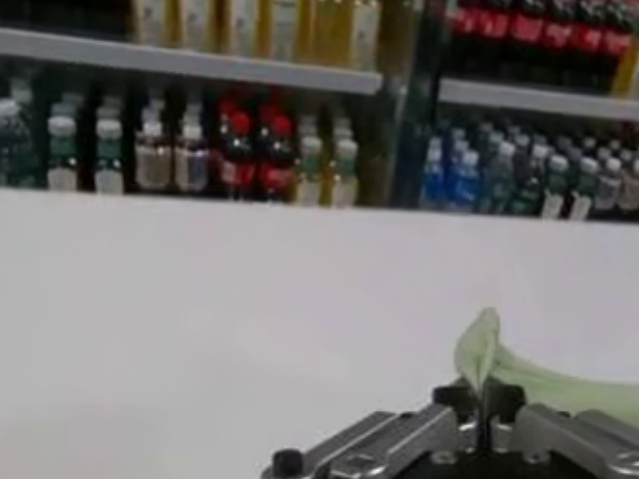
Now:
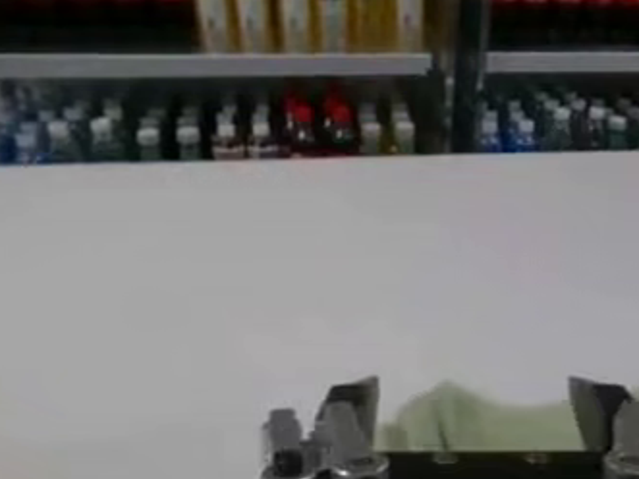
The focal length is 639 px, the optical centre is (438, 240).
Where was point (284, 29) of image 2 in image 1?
[229, 30]
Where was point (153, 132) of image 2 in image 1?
[68, 121]
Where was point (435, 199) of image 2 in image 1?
[407, 264]
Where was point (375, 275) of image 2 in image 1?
[349, 361]
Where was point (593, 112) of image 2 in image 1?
[536, 150]
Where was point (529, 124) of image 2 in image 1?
[474, 156]
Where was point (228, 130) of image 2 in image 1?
[155, 128]
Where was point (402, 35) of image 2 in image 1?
[354, 52]
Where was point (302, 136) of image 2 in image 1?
[236, 143]
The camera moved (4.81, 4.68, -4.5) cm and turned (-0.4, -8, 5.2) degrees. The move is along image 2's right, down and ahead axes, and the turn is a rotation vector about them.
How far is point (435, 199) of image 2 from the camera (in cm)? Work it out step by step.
Match in image 1: (407, 264)
Lens distortion: small
Without the rotation = (407, 264) rotated by (0.4, 8, -5.2) degrees = (498, 258)
Parallax in x = 498 − 435 = 63 px
Pixels from centre = 498 − 438 = 60 px
Depth = (focal length × move right − pixels from centre × move ahead) / parallax = (639 × 4.81 − 60 × (-4.5)) / 63 = (3073.59 − (-270)) / 63 = 3343.59 / 63 = 53.1 cm
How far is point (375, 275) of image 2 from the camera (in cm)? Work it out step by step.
Match in image 1: (349, 361)
Lens distortion: small
Without the rotation = (349, 361) rotated by (0.4, 8, -5.2) degrees = (450, 359)
Parallax in y = 359 − 275 = 84 px
Pixels from centre = 359 − 240 = 119 px
Depth = (focal length × move down − pixels from centre × move ahead) / parallax = (639 × 4.68 − 119 × (-4.5)) / 84 = (2990.52 − (-535.5)) / 84 = 3526.02 / 84 = 42.0 cm
